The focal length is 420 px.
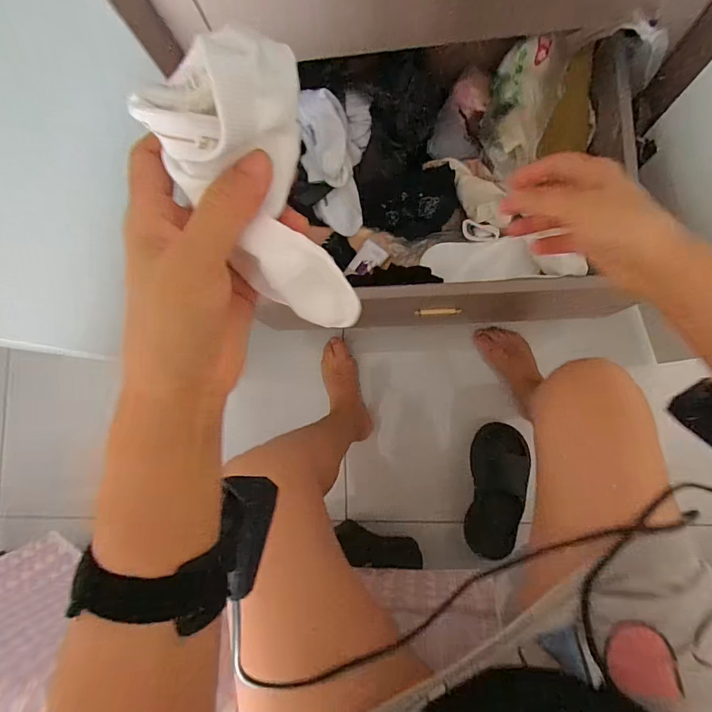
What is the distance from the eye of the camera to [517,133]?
2.203 feet

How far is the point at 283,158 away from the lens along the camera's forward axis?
0.606 feet

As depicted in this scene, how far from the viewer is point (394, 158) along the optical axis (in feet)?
2.282

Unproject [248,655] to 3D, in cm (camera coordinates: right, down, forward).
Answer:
(-9.5, 26.5, 37.2)

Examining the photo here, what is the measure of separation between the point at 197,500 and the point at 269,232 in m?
0.133

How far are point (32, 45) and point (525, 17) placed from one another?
0.682 meters

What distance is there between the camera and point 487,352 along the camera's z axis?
86.0 centimetres

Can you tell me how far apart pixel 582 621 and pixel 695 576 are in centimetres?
9.5

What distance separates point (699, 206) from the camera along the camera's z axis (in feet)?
1.953

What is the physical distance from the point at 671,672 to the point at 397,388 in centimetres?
111.8

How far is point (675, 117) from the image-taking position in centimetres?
59.4

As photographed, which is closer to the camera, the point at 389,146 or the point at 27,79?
the point at 27,79

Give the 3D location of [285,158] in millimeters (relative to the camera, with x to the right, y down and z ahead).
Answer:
(-31, -87, 186)

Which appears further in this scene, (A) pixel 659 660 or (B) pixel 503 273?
(B) pixel 503 273

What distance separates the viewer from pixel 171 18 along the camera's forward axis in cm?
55.1

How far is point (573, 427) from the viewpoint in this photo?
1.384ft

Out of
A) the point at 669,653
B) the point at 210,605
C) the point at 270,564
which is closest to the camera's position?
the point at 210,605

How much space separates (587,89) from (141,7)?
0.654m

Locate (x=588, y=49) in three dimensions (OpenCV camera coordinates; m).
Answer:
(0.360, -0.476, 0.652)

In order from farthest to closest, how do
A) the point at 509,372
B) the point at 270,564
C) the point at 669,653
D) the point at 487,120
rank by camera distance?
the point at 509,372 > the point at 487,120 > the point at 270,564 > the point at 669,653

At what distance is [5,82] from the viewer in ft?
1.644

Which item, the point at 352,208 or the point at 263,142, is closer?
the point at 263,142

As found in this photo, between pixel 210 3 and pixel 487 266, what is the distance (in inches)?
21.57
